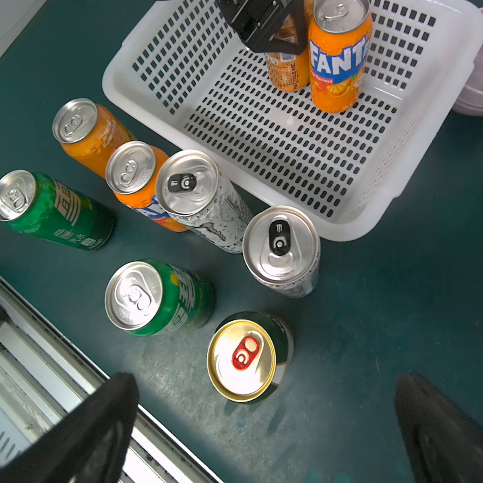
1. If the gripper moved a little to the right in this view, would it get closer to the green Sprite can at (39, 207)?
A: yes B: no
B: no
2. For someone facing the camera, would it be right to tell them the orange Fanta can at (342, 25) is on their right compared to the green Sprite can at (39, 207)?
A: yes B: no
B: no
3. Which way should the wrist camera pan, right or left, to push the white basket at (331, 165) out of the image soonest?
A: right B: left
B: left
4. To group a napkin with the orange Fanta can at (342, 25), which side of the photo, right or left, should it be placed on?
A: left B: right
B: right
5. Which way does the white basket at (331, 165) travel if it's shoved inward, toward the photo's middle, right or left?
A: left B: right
A: left
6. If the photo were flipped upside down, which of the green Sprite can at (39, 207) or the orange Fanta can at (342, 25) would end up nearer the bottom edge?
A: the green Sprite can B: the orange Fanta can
B: the orange Fanta can
